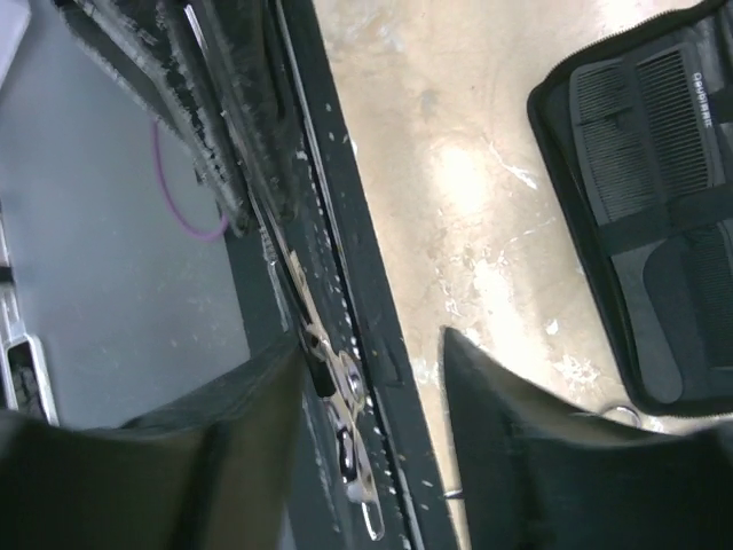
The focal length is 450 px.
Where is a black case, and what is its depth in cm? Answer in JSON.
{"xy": [630, 117], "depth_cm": 25.9}
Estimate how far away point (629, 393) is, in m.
0.270
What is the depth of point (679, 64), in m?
0.247
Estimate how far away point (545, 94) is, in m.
0.283
